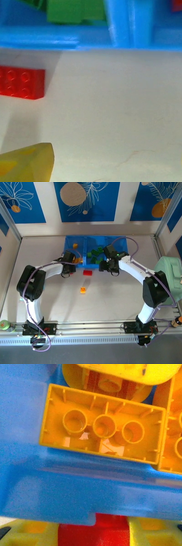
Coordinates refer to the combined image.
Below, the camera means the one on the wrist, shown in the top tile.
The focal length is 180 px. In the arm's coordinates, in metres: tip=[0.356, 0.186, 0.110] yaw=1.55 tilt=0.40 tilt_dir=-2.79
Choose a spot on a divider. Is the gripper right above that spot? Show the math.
Divider: at (121, 38)
Spot straight below the gripper: (132, 111)
Offset right in the image: about -0.003 m
Offset up in the image: about 0.064 m
Image right, in the arm's axes = (cos(yaw), sin(yaw)) = (cos(1.55), sin(1.55)) = (0.021, 1.000)
Image up, in the arm's axes = (-sin(yaw), cos(yaw)) = (-1.000, 0.021)
Move = offset right * image right + offset up * image up = -0.003 * (0.021, 1.000) + 0.064 * (-1.000, 0.021) = (-0.064, -0.002) m
New position = tip + move = (0.356, 0.186) + (-0.064, -0.002) = (0.292, 0.184) m
Length of the move = sqrt((-0.064)^2 + (-0.002)^2) = 0.064 m
Lined up (within 0.02 m)? 0.064 >= 0.02, so no
